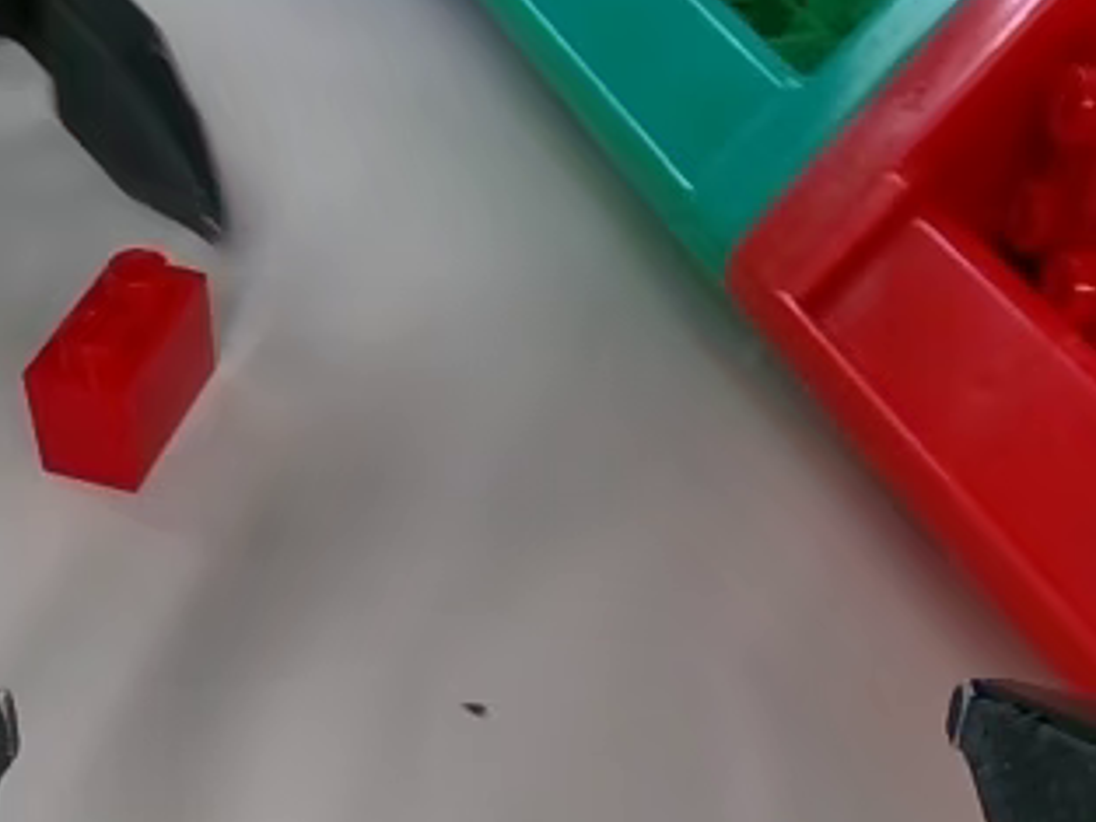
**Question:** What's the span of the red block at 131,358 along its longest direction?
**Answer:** about 3.6 centimeters

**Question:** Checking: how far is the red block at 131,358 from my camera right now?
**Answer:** about 20.2 centimeters

